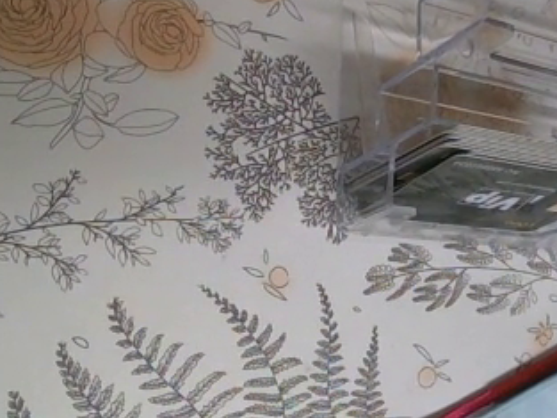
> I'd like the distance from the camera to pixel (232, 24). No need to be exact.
Approx. 24 centimeters
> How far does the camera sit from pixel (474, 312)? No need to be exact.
Approx. 28 centimeters
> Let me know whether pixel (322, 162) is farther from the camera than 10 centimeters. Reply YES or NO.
YES
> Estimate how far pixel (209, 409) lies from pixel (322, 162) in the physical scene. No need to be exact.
Approx. 9 centimeters
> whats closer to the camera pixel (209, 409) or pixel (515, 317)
Pixel (209, 409)
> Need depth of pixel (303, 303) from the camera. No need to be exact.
Approx. 24 centimeters
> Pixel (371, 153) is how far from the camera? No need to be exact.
Approx. 23 centimeters
